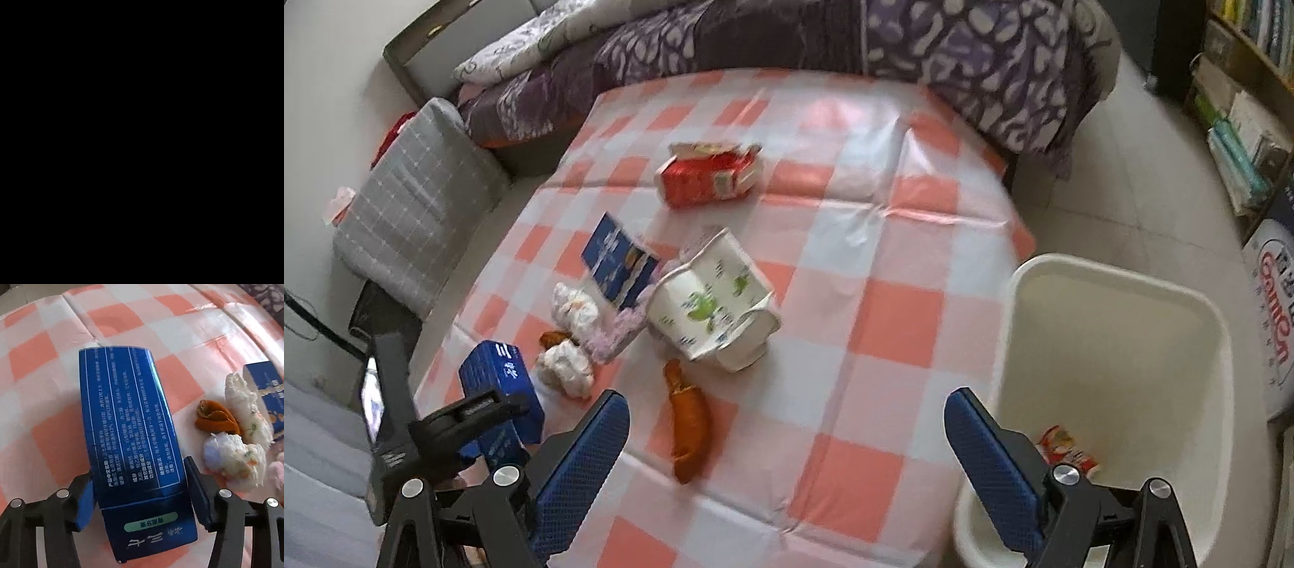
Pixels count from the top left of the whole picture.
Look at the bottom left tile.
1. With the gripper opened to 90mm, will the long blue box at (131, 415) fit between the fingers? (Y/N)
Y
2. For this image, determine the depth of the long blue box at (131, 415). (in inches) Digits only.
4.1
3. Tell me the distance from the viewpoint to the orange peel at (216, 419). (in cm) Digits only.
14.4
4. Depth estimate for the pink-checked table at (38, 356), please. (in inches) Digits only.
5.7
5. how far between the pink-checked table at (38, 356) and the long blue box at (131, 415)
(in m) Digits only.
0.130
